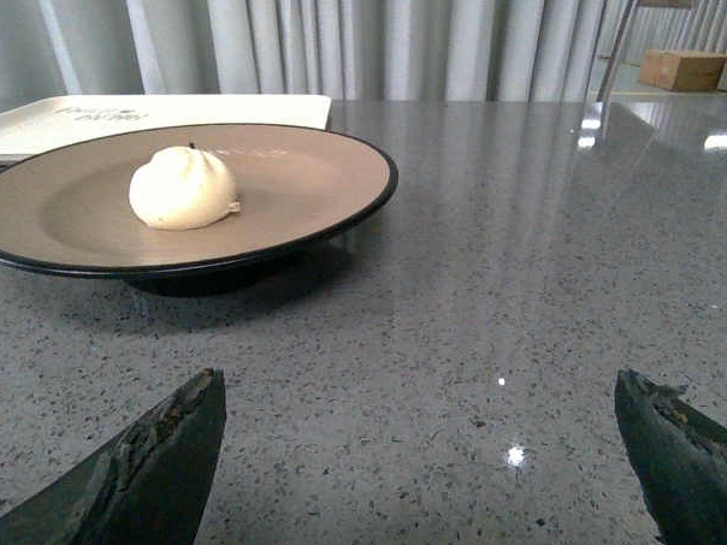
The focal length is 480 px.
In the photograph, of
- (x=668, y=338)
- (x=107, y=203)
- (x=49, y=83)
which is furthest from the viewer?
(x=49, y=83)

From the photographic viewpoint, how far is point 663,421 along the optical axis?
83 mm

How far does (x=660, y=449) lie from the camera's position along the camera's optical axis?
84 millimetres

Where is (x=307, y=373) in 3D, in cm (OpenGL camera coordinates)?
(-2.3, -4.3, -20.2)

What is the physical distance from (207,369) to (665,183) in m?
0.43

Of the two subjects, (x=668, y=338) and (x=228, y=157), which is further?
(x=228, y=157)

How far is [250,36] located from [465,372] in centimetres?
62.6

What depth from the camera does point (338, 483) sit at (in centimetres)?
15.6

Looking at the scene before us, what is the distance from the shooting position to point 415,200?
369 mm

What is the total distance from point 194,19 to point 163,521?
29.48 inches

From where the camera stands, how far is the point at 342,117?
0.61 m

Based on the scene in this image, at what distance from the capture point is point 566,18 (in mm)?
644

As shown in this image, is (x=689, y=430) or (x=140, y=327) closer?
(x=689, y=430)

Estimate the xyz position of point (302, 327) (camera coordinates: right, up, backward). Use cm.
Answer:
(-2.9, -2.6, -22.9)

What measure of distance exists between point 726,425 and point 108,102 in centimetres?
73.5

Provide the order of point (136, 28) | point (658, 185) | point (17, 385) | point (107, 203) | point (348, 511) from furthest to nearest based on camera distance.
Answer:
1. point (136, 28)
2. point (658, 185)
3. point (107, 203)
4. point (17, 385)
5. point (348, 511)

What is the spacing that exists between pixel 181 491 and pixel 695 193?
17.11 inches

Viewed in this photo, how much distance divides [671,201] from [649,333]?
0.20 meters

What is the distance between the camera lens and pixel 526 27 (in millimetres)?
653

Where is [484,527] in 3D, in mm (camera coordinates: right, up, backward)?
(37, -77, -143)

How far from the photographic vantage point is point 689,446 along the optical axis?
0.253 feet

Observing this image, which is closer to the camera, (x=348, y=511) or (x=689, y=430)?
(x=689, y=430)

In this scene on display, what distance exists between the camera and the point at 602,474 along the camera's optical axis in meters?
0.16
